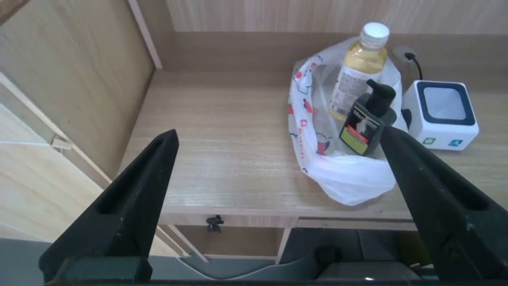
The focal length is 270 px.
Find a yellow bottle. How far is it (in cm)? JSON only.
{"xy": [366, 56], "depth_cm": 40.5}
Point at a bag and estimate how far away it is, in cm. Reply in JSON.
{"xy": [355, 178], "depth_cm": 37.9}
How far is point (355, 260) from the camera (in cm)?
104.7
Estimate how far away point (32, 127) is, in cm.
33.4
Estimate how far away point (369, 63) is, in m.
0.408
